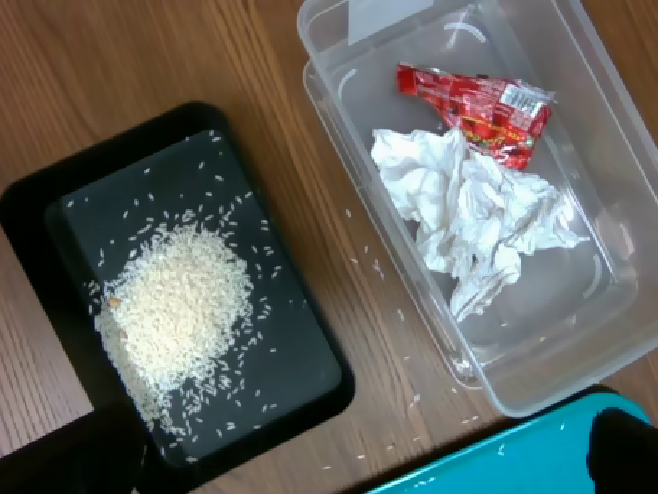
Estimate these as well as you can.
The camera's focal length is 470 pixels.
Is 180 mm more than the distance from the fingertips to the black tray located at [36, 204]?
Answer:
no
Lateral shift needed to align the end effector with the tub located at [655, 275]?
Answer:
237 mm to the right to line up with the tub located at [655, 275].
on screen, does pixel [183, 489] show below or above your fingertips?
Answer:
In the frame, pixel [183, 489] is below the fingertips.
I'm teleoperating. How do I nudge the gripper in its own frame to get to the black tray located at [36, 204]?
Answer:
Using the gripper's own axes, the move from the fingertips to the black tray located at [36, 204] is 268 mm to the left, 51 mm down and 286 mm forward.
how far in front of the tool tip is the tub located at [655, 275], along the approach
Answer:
The tub located at [655, 275]: 270 mm.
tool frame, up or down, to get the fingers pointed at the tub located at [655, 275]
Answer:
In gripper coordinates, the vertical direction toward the tub located at [655, 275] is down.
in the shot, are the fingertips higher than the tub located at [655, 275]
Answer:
No.
